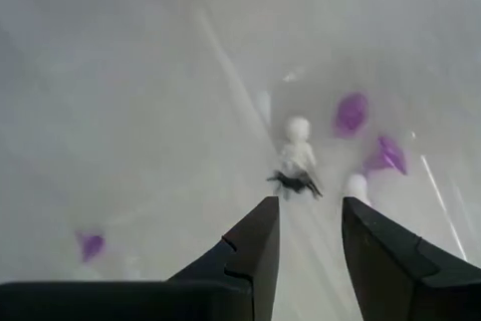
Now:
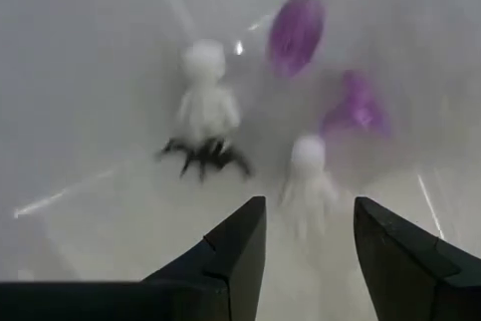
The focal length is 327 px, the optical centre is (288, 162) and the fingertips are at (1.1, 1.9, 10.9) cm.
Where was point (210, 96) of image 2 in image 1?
[299, 147]
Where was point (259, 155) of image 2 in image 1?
[326, 184]
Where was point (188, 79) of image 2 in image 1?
[287, 138]
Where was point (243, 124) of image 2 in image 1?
[318, 165]
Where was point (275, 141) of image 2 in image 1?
[336, 176]
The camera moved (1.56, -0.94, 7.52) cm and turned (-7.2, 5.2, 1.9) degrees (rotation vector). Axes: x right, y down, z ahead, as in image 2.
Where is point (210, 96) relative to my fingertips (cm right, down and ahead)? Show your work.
Same point in image 1: (299, 147)
Lens distortion: small
Without the rotation = (299, 147) rotated by (7.2, -5.2, -1.9) degrees = (268, 105)
Parallax in x = 268 − 210 = 58 px
Pixels from centre = 268 − 288 = -20 px
Depth = (focal length × move right − pixels from centre × move ahead) ÷ parallax = (327 × 1.56 − (-20) × 7.52) ÷ 58 = (510.12 − (-150.4)) ÷ 58 = 660.52 ÷ 58 = 11.4 cm
Right of the camera = (x − centre x) × depth ÷ focal length = (210 − 288) × 11.4 ÷ 327 = -2.7 cm
Down from the camera = (y − centre y) × depth ÷ focal length = (96 − 162) × 11.4 ÷ 327 = -2.3 cm
From the fingertips = (right, down, depth) − fingertips = (-2.7, -2.3, 11.4) − (1.1, 1.9, 10.9) = (-3.8, -4.2, 0.5) cm
If I closed now, would that point be between the fingertips? no
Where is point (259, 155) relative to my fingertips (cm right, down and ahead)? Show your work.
Same point in image 1: (326, 184)
Lens distortion: small
Without the rotation = (326, 184) rotated by (7.2, -5.2, -1.9) degrees = (296, 142)
Parallax in x = 296 − 259 = 37 px
Pixels from centre = 296 − 288 = 8 px
Depth = (focal length × move right − pixels from centre × move ahead) ÷ parallax = (327 × 1.56 − 8 × 7.52) ÷ 37 = (510.12 − 60.16) ÷ 37 = 449.96 ÷ 37 = 12.2 cm
Right of the camera = (x − centre x) × depth ÷ focal length = (259 − 288) × 12.2 ÷ 327 = -1.1 cm
Down from the camera = (y − centre y) × depth ÷ focal length = (155 − 162) × 12.2 ÷ 327 = -0.3 cm
From the fingertips = (right, down, depth) − fingertips = (-1.1, -0.3, 12.2) − (1.1, 1.9, 10.9) = (-2.2, -2.2, 1.3) cm
If I closed now, would that point be between the fingertips? no
